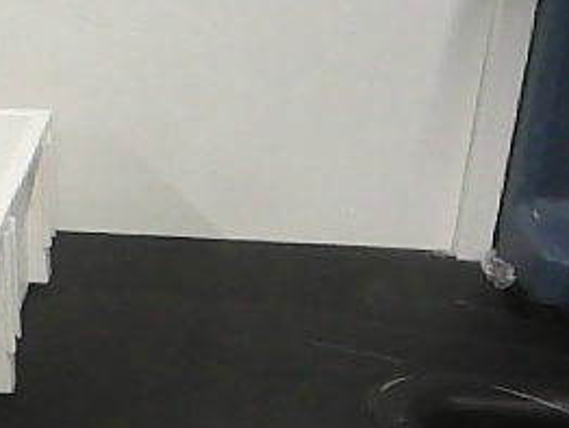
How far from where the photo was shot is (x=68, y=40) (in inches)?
29.17

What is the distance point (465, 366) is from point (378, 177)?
0.601 ft

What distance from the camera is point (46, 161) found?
70.0cm

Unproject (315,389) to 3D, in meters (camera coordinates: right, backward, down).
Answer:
(0.018, -0.619, 0.102)

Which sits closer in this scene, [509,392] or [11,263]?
[11,263]

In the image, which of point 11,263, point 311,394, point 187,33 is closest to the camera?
point 11,263

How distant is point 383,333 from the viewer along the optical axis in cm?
68.5

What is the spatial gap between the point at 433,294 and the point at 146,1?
27.7 centimetres

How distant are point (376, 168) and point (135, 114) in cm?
17.7

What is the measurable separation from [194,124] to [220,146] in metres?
0.025

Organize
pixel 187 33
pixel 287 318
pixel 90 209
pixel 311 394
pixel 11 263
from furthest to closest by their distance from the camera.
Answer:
pixel 90 209
pixel 187 33
pixel 287 318
pixel 311 394
pixel 11 263

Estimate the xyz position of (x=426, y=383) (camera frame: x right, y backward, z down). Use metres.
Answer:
(0.083, -0.634, 0.100)

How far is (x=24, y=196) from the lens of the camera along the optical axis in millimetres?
625

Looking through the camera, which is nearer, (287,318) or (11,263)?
(11,263)

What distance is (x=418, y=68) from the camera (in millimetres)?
758

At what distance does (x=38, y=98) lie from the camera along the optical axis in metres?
0.756

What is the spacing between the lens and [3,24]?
0.735 meters

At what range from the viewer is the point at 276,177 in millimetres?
786

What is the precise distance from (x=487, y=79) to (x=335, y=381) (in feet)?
0.824

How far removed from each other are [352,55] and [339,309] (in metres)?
0.176

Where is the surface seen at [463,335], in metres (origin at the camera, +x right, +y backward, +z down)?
(0.113, -0.689, 0.078)

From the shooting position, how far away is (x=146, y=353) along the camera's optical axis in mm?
642

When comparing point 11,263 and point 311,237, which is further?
point 311,237
